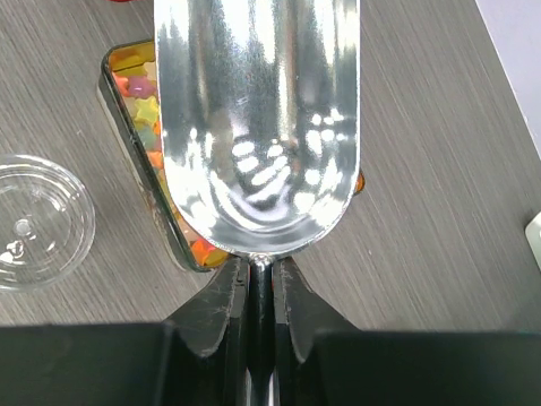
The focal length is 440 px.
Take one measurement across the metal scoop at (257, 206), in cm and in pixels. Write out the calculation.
Physical span ≈ 5.0 cm
Endpoints: (177, 206), (345, 206)
Apparent span = 345 − 177 = 168 px
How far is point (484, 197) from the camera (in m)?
0.54
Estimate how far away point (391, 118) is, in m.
0.48
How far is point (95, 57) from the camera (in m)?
0.34
